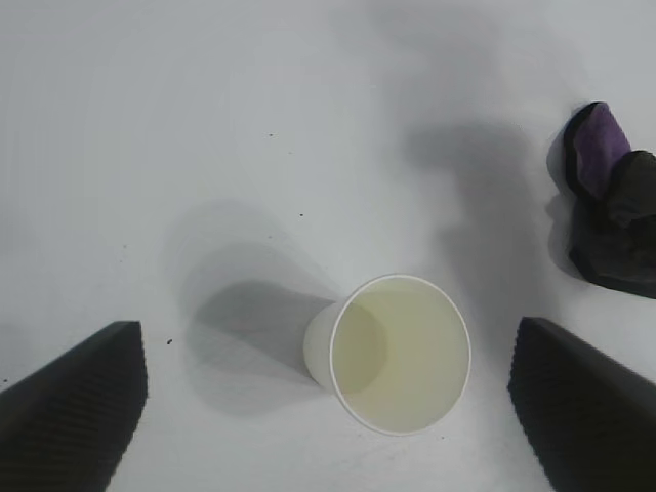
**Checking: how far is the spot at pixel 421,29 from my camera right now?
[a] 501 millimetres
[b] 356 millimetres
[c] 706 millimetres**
b

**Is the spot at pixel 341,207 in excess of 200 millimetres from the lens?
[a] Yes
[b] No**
a

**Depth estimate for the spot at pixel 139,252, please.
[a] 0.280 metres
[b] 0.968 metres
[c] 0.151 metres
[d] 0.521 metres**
a

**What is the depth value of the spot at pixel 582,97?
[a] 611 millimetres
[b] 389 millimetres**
b

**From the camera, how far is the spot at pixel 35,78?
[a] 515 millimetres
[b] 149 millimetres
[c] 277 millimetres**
c

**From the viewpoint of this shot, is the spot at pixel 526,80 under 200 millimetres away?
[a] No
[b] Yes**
a

